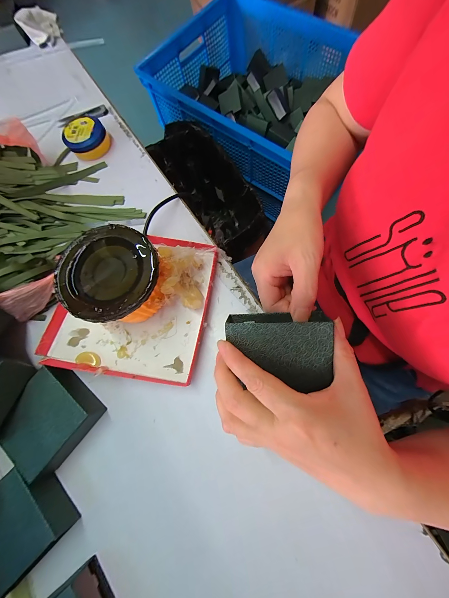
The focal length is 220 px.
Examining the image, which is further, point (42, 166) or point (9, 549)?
point (42, 166)

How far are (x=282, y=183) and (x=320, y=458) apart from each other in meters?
0.812

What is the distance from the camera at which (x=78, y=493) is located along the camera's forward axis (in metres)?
0.279

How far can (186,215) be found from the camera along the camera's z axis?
365mm

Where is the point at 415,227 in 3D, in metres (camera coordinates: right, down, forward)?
(0.159, -0.059, 0.177)

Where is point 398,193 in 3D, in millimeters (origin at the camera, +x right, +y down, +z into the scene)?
(152, -91, 186)

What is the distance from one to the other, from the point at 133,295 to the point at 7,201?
1.087 ft

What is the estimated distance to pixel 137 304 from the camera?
0.812 feet

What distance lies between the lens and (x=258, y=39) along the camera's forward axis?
0.985m

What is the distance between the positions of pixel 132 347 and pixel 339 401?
0.253m

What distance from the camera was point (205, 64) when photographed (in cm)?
98.6

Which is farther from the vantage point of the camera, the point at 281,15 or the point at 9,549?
the point at 281,15

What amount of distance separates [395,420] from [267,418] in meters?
0.493

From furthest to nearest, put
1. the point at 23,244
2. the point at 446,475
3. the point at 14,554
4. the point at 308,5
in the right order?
the point at 308,5 → the point at 23,244 → the point at 14,554 → the point at 446,475

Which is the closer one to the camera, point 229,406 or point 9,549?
point 229,406

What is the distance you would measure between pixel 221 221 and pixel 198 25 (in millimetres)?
722

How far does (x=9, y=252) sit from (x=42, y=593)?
43.7cm

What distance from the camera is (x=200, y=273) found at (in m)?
0.331

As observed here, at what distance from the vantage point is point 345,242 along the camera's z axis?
0.808 ft

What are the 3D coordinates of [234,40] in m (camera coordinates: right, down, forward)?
(0.047, -1.144, 0.991)

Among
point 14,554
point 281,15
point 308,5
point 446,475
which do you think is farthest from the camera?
point 308,5

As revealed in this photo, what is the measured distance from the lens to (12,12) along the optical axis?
0.524 m

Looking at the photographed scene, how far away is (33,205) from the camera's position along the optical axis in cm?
39.1
